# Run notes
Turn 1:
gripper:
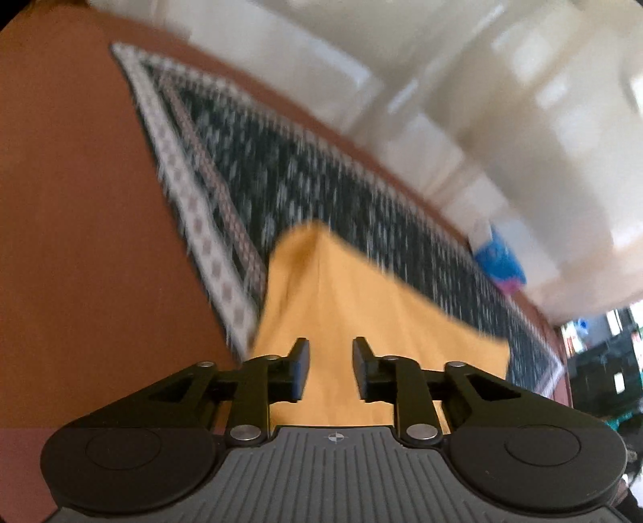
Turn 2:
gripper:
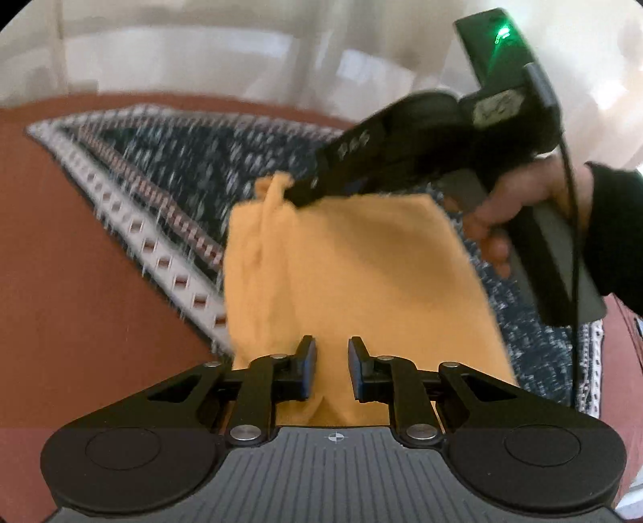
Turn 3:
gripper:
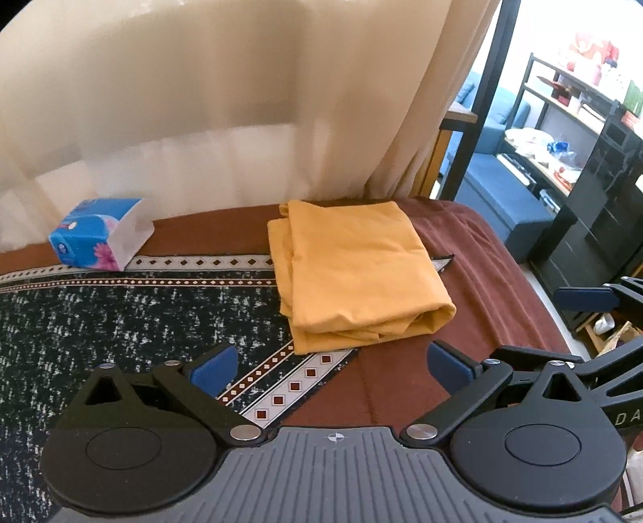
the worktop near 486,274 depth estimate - 397 mm.
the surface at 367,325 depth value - 294 mm.
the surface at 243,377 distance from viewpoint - 266 mm.
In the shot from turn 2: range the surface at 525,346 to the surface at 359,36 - 463 mm.
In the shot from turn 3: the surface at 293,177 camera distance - 414 mm.
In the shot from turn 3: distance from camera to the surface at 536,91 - 1208 mm.
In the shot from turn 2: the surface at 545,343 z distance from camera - 256 mm.
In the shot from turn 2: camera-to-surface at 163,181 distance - 229 mm.
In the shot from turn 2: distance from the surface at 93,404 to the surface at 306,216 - 180 mm.
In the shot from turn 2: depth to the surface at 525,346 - 242 mm.
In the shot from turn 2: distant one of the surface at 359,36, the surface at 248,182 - The surface at 359,36.
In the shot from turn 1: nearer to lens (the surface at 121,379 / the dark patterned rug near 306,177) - The surface at 121,379.
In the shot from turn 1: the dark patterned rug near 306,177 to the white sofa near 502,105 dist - 361 mm.
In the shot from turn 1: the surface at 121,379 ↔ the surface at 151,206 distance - 136 mm.
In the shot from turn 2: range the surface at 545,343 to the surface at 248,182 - 348 mm.
